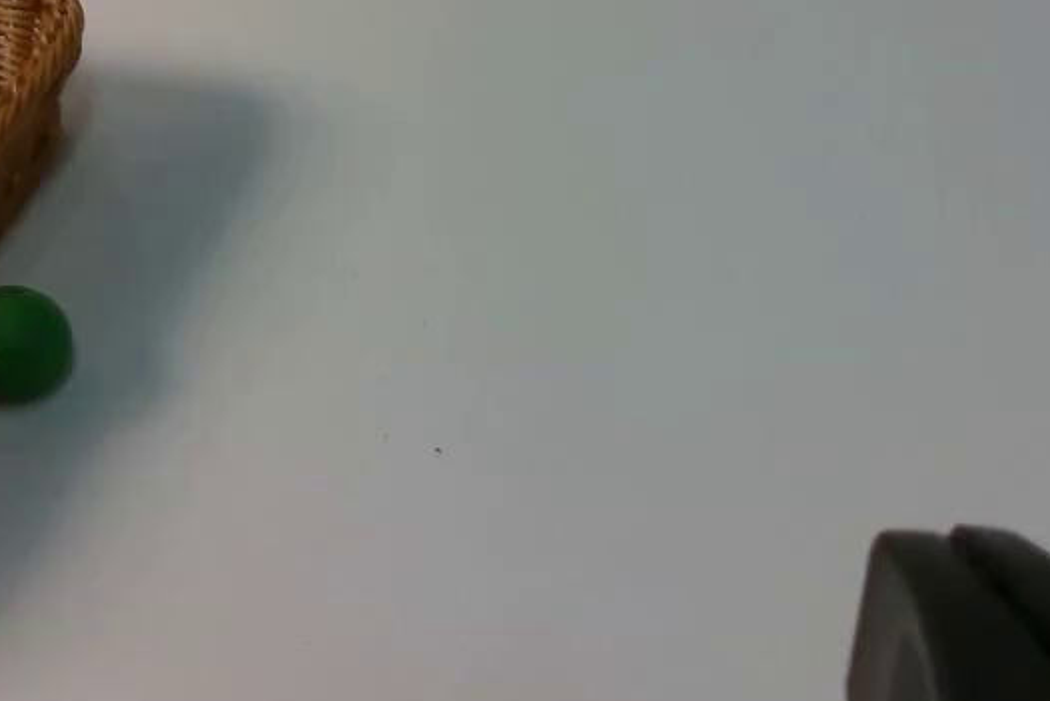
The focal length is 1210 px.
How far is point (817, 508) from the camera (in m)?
0.438
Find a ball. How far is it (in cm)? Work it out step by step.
Location: (10, 344)
Opposite edges: (10, 286), (10, 404)
Apparent size = 404 - 286 = 118 px
Actual size ≈ 4.6 cm
Distance from the camera = focal length * actual size / apparent size = 1210 * 4.6 / 118 = 47.2 cm
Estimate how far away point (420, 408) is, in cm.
47.5
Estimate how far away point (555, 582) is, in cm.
42.3
